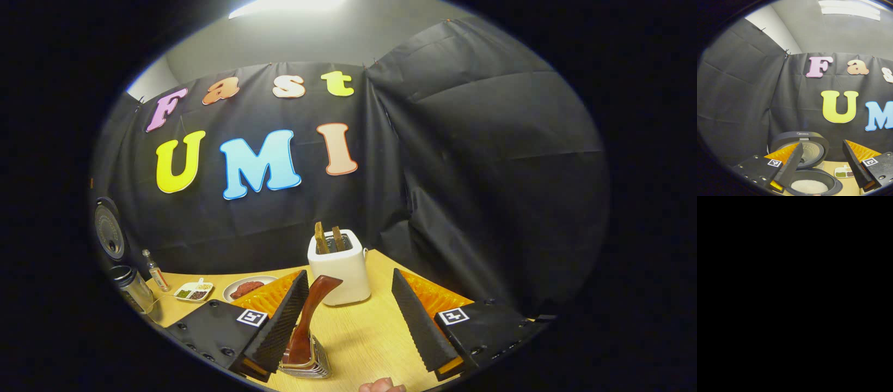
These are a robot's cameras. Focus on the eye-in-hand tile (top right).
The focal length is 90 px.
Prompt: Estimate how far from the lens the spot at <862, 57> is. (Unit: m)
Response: around 0.714m

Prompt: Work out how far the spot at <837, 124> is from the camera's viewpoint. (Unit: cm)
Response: around 64.7cm

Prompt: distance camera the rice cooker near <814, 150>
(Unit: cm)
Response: around 30.0cm

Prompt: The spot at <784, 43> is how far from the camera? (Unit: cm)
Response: around 191.2cm

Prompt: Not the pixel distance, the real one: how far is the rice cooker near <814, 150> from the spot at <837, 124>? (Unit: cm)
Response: around 45.2cm

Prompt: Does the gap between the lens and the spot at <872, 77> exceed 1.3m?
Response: no

